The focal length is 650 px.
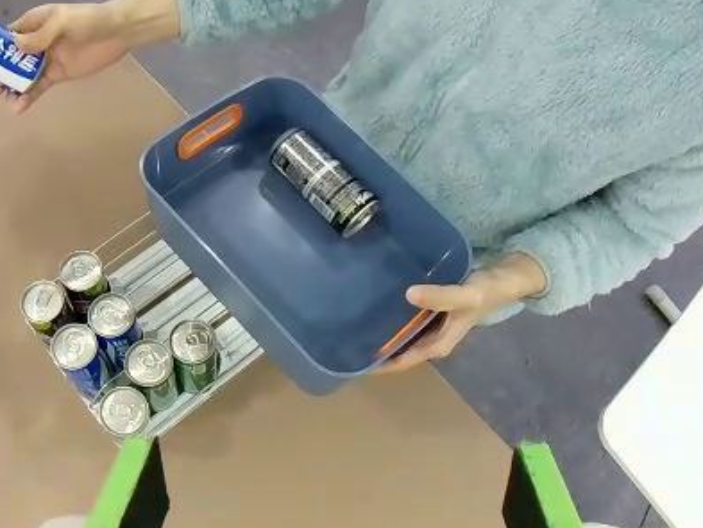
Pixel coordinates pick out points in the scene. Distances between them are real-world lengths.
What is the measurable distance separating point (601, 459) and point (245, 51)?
71.41 inches

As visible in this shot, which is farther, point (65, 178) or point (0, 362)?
point (65, 178)

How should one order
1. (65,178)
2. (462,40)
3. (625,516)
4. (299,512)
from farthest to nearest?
(625,516) → (65,178) → (299,512) → (462,40)

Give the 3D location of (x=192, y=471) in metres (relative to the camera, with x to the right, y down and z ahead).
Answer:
(-0.191, 0.251, 0.733)

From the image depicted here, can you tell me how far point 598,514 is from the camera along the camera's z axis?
1.710m

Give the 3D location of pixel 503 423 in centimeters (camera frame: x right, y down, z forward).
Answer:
(44.2, 45.8, 178.8)

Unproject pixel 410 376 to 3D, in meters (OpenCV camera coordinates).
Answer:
(0.078, 0.148, 0.838)

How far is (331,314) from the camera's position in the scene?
0.613 metres

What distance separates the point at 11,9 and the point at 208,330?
6.917 ft

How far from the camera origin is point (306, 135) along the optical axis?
0.639m

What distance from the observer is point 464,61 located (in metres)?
0.639

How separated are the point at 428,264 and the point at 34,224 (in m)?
0.564

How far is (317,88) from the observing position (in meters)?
2.186

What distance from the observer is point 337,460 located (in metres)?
0.771

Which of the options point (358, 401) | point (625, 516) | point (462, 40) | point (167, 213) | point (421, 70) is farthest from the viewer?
point (625, 516)

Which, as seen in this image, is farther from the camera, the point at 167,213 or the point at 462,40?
the point at 462,40

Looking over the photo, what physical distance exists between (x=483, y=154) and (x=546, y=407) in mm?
1354

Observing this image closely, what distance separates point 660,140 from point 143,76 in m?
0.783

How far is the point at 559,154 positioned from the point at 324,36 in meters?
1.866

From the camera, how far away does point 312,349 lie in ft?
1.947

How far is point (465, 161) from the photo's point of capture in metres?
0.695

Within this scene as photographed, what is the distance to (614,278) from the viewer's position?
0.667 meters

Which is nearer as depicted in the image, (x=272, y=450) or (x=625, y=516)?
(x=272, y=450)
